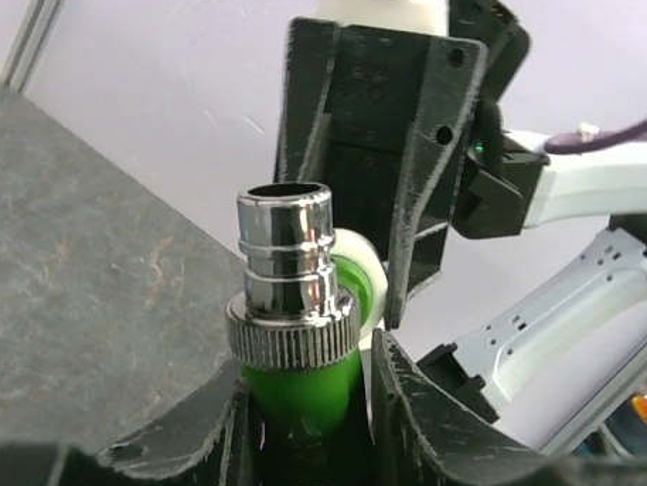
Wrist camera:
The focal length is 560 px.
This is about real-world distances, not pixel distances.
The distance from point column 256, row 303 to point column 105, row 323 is 47 cm.
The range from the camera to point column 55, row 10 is 87 cm.
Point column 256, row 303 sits 9 cm from the camera.
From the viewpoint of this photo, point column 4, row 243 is 53 cm away.
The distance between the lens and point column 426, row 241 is 25 cm.
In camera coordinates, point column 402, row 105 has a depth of 24 cm.
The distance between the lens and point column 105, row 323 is 52 cm.
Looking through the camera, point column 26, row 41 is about 87 cm away.
